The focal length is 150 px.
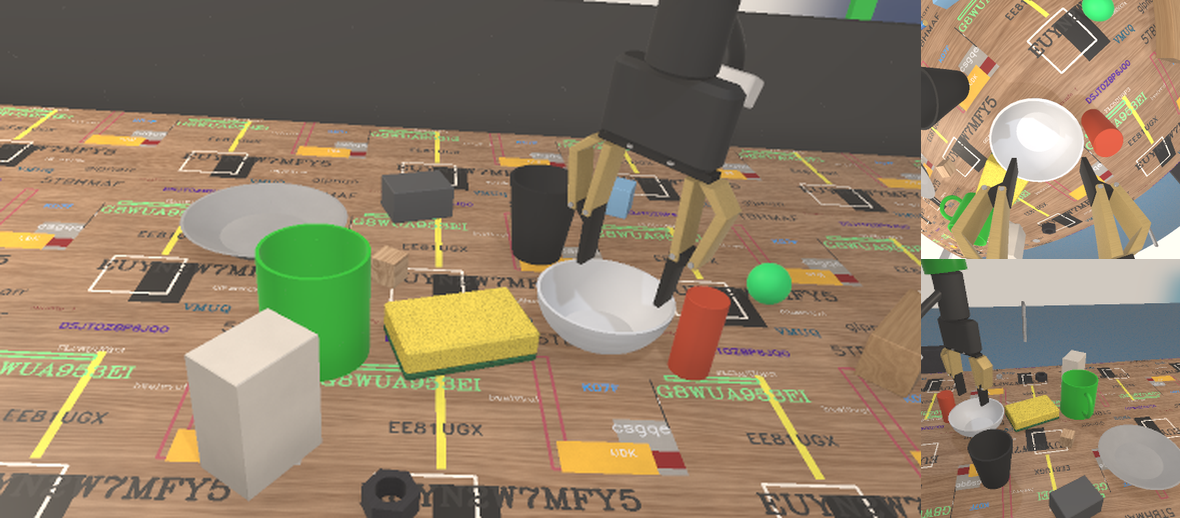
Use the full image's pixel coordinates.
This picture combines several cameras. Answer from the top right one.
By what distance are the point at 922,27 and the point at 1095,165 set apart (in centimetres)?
37.7

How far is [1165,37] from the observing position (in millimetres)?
134

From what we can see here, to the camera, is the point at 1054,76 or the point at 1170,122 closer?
the point at 1054,76

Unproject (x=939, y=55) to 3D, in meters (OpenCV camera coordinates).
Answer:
(-0.173, -0.114, 0.167)

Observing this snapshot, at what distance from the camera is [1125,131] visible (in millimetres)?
217

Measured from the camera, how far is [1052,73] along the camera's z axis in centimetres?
18.5

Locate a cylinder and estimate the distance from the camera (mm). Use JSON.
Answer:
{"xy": [1101, 133], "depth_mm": 141}

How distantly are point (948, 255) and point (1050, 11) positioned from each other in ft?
9.099

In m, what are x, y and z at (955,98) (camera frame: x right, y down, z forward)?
(-0.114, -0.036, 0.152)

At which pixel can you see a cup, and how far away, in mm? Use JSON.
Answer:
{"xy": [924, 94], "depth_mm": 147}

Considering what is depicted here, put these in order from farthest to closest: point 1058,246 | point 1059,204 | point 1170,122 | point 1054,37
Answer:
point 1058,246, point 1059,204, point 1170,122, point 1054,37

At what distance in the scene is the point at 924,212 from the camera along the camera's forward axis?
0.363 m

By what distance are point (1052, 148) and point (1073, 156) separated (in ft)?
0.130

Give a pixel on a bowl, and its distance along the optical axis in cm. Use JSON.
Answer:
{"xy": [1036, 138], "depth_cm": 21.8}

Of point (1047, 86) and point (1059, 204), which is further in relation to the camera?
point (1059, 204)

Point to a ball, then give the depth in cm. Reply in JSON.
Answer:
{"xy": [1098, 6], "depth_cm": 11.7}

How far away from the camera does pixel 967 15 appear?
0.477 feet

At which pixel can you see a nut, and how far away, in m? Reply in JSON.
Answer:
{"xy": [1049, 226], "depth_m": 0.303}

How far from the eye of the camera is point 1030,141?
220mm

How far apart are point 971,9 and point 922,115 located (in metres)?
0.164

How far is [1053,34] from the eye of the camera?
163 millimetres

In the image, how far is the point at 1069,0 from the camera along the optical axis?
0.143 metres

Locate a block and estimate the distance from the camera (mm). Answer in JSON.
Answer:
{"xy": [1171, 28], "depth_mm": 117}
